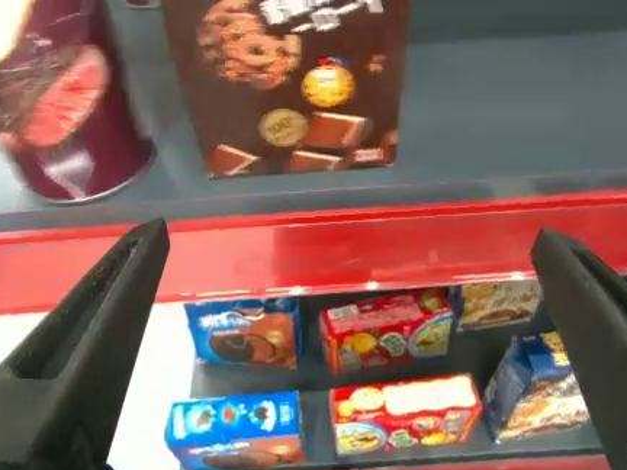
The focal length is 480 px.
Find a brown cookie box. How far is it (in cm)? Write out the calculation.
Location: (291, 80)
Edges: (183, 89), (402, 89)
Size in the image = 402 - 183 = 219 px
Actual size ≈ 8.6 cm
Depth = focal length * actual size / size in the image = 480 * 8.6 / 219 = 18.8 cm
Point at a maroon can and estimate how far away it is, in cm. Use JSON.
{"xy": [58, 102], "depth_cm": 18.5}
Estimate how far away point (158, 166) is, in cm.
22.8
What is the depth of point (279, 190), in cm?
20.9
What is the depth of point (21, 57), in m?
0.171
